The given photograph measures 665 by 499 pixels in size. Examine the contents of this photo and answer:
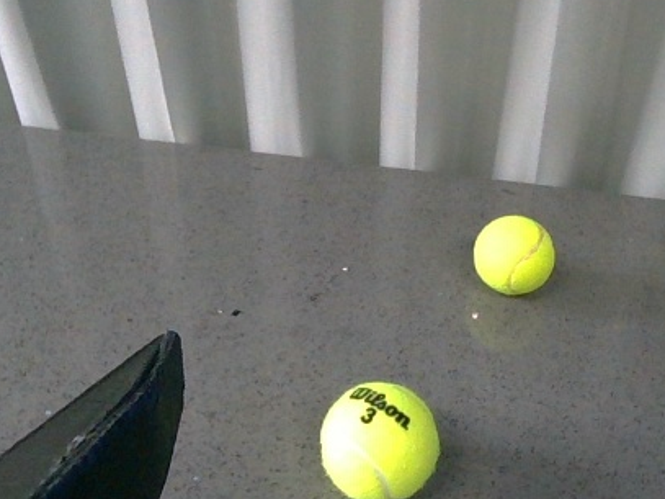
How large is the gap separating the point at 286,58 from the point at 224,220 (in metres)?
0.192

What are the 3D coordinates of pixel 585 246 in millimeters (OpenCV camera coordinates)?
(247, -3, 617)

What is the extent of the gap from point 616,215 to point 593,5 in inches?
8.48

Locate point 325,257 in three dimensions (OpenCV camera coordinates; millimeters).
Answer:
(-5, 7, 601)

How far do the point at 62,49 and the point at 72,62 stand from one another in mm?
18

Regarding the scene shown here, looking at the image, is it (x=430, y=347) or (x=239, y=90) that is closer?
(x=430, y=347)

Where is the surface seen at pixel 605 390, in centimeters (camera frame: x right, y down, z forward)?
(19.5, 10.1, 45.5)

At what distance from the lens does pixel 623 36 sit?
613 mm

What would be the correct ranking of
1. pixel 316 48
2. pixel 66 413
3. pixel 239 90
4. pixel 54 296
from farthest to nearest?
pixel 239 90 > pixel 316 48 > pixel 54 296 > pixel 66 413

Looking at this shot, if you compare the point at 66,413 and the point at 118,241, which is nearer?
the point at 66,413

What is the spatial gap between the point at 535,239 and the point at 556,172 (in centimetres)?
21.6

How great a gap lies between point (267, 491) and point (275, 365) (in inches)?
4.16

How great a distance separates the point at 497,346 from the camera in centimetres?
49.7

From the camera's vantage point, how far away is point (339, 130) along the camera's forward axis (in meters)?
0.753

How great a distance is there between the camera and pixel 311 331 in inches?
20.25

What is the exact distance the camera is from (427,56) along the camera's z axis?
2.176 ft

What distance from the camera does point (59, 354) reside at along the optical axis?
0.496 meters

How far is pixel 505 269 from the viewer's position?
51.7cm

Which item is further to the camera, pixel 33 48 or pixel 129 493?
pixel 33 48

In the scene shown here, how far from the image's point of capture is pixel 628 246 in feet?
2.025

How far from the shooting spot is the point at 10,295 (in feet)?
1.825

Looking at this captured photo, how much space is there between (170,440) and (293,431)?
0.346m

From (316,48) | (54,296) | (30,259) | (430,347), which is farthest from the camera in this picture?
(316,48)
